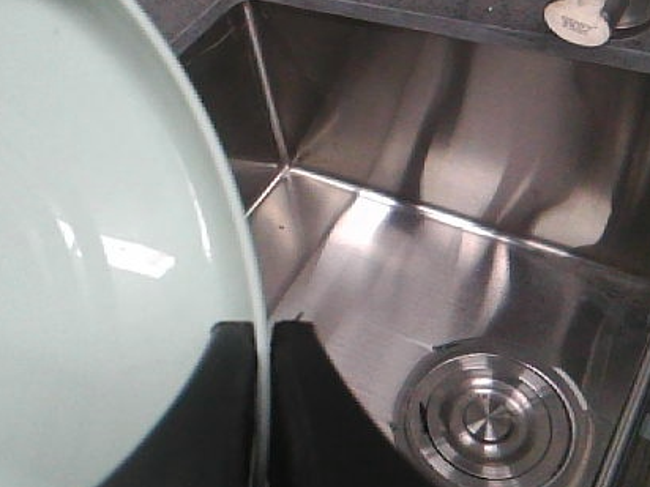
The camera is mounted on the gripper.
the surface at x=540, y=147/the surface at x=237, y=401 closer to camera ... surface at x=237, y=401
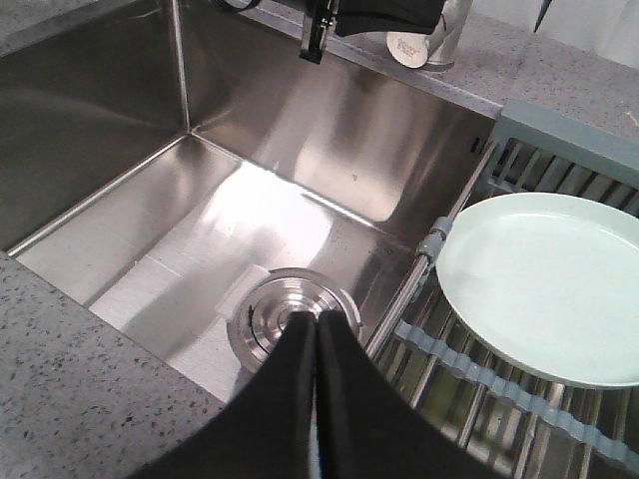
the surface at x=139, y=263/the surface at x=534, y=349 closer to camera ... surface at x=534, y=349
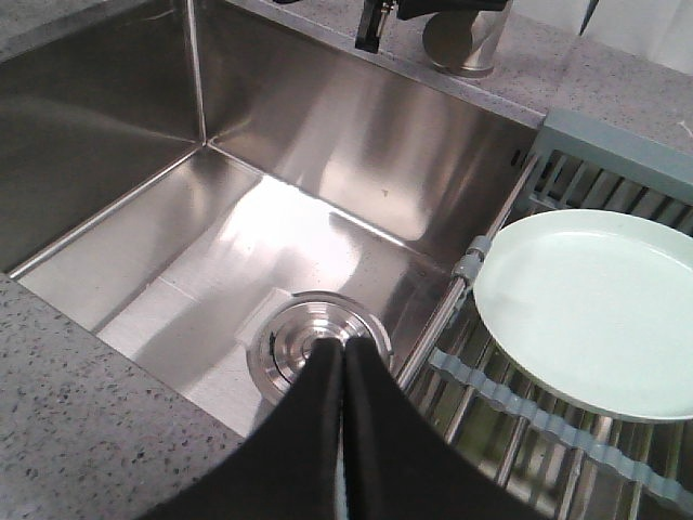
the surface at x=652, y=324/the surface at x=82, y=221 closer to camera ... surface at x=652, y=324
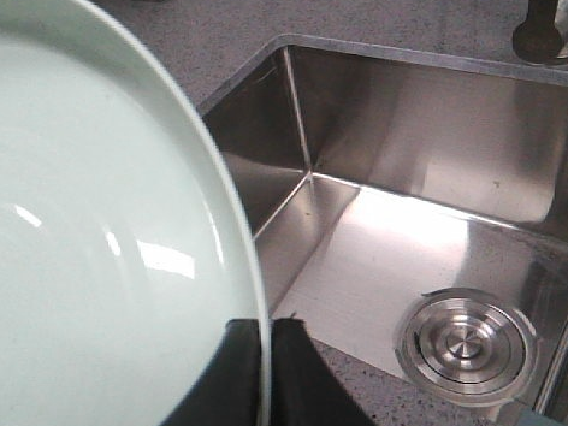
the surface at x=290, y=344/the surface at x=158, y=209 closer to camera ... surface at x=290, y=344
